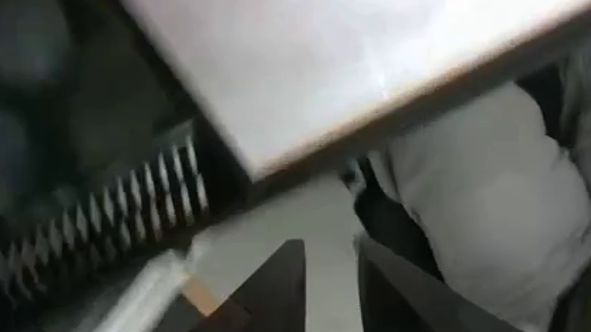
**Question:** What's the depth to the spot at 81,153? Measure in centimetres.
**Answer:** 19.6 cm

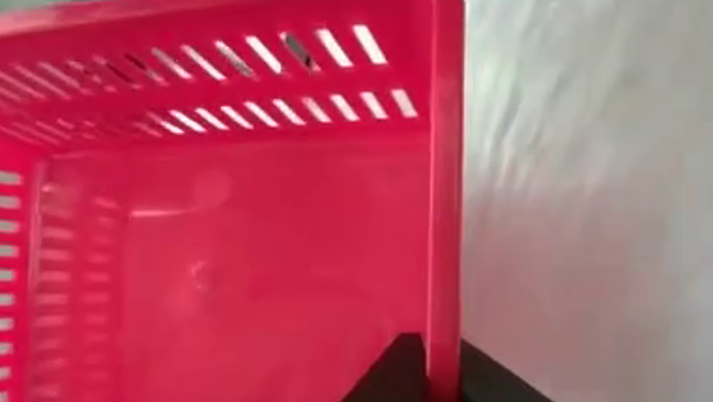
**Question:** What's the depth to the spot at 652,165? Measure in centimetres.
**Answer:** 15.2 cm

